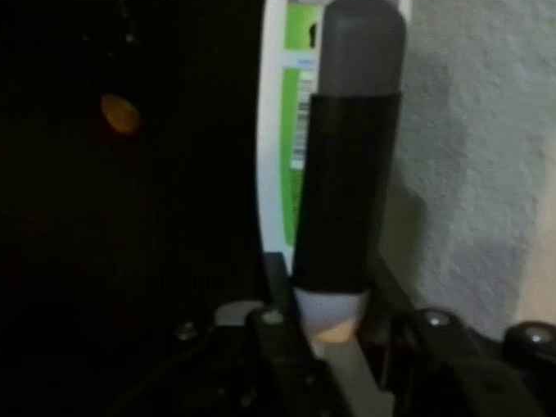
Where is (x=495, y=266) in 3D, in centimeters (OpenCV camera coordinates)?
(7.4, 2.0, 21.6)

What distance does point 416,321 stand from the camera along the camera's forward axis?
0.132 meters

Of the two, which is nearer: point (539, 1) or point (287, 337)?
point (287, 337)

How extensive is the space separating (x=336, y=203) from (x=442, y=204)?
0.106 meters

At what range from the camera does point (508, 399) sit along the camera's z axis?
0.097 metres

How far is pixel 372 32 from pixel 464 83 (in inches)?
4.31

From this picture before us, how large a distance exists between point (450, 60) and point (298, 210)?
0.106 m

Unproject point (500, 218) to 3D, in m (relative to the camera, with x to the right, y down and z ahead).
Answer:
(0.075, 0.004, 0.214)

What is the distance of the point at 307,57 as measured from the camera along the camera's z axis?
0.152 metres

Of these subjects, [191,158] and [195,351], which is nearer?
[195,351]

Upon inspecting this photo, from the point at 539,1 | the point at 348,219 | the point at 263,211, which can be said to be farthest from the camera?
the point at 539,1

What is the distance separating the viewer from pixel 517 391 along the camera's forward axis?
0.100m

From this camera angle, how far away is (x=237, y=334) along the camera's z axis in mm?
130

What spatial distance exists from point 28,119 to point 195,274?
10.7 cm

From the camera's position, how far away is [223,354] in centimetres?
12.5

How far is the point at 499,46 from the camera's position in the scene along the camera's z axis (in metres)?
0.216

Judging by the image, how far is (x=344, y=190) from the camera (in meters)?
0.139

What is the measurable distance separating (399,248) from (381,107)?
0.424 ft

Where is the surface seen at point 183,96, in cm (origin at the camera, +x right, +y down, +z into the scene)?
(-3.8, -4.5, 23.9)

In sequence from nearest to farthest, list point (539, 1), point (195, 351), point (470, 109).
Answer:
point (195, 351), point (539, 1), point (470, 109)

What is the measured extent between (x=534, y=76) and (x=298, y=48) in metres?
0.094

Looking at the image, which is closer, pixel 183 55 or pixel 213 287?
pixel 183 55

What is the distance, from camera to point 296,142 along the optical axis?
6.20 inches
